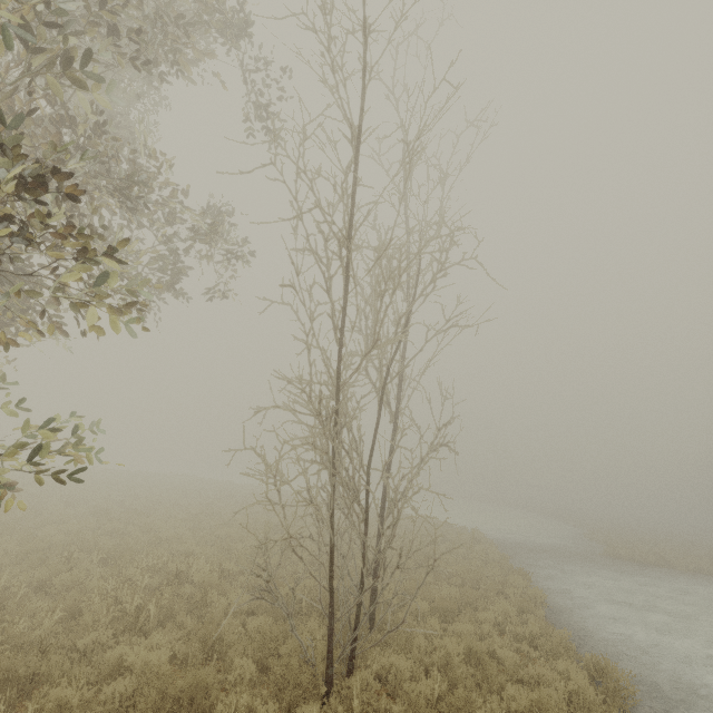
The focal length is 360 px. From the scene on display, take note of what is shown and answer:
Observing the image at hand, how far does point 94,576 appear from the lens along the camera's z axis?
875cm

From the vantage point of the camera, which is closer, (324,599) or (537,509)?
(324,599)

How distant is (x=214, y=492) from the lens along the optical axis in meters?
27.8

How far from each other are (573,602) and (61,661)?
14.7 meters

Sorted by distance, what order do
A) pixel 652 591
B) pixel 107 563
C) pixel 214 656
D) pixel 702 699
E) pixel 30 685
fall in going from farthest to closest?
pixel 652 591 → pixel 107 563 → pixel 702 699 → pixel 214 656 → pixel 30 685

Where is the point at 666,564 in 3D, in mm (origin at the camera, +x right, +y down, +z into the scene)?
(18562, 12430, 21328)

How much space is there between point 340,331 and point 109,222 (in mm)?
6567

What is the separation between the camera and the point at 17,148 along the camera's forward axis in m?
2.50

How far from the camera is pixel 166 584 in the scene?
8.09 meters

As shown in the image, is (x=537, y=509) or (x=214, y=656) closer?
(x=214, y=656)

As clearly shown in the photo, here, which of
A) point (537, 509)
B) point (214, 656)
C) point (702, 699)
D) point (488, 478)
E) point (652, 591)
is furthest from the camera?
point (488, 478)

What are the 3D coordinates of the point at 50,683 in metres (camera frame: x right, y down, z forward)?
(-4.34, 4.64, 5.06)

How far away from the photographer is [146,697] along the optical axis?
15.7 feet

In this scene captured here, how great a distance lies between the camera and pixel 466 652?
6.94 m

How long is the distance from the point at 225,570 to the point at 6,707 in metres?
5.71

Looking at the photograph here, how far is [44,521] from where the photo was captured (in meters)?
13.8

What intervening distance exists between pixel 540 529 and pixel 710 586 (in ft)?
53.1

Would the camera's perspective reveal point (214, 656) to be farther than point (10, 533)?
No

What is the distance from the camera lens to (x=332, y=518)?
5766 mm

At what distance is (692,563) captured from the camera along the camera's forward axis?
21.5 metres

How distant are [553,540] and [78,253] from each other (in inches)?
1286
